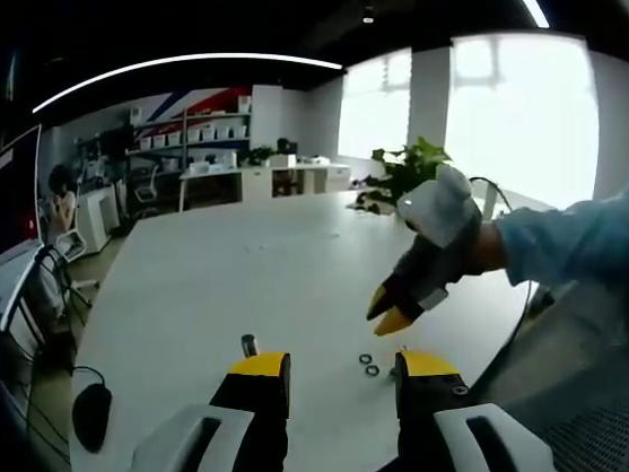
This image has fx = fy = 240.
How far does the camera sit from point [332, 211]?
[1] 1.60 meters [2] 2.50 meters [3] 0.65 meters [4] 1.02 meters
[4]
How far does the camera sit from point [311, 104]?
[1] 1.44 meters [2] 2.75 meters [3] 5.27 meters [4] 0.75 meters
[3]
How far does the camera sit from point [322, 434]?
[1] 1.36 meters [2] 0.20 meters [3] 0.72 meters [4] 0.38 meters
[2]
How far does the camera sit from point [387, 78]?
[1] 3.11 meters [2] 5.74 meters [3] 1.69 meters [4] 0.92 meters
[1]
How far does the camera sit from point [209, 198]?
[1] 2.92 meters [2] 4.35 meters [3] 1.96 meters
[2]
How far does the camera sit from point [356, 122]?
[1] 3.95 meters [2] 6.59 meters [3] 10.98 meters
[1]
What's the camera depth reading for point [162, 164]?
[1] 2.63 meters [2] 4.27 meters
[2]
